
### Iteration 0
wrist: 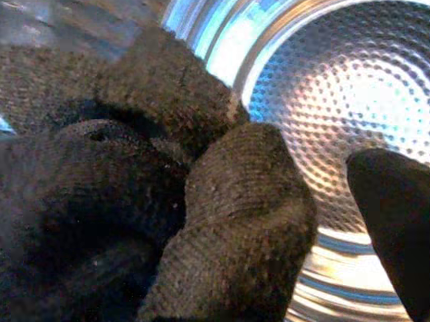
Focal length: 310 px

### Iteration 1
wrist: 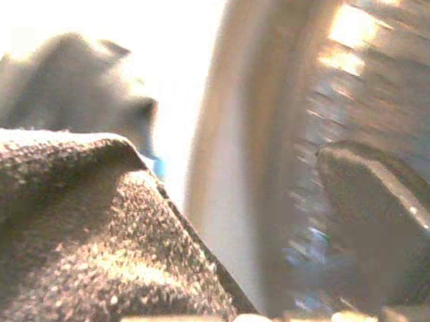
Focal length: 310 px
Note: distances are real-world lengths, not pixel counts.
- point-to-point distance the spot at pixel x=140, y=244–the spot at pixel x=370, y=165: 0.062 meters
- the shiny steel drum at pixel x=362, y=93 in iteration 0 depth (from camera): 0.408 meters
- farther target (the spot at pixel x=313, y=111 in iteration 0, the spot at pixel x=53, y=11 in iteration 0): The spot at pixel x=313, y=111 in iteration 0
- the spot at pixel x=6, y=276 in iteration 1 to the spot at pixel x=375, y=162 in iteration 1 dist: 0.090 meters
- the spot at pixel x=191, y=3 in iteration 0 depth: 0.445 meters
